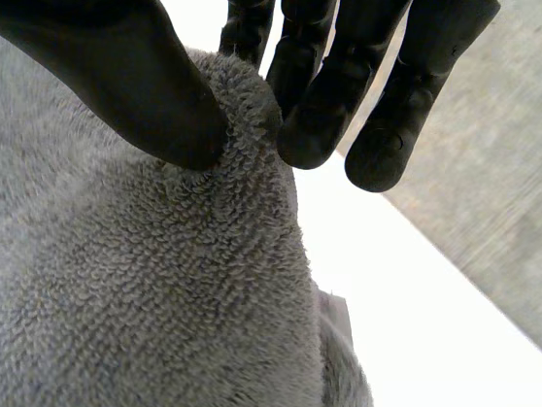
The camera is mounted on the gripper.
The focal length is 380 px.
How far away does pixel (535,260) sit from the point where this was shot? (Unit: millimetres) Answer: Roughly 518 mm
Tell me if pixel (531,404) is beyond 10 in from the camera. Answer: Yes
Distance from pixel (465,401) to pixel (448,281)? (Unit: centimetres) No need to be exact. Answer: Roughly 20 cm
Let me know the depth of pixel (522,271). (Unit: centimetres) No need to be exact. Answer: Roughly 53 cm
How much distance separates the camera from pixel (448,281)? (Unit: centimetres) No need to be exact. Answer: Roughly 55 cm
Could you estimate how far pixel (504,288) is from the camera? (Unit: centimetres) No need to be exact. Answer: Roughly 55 cm
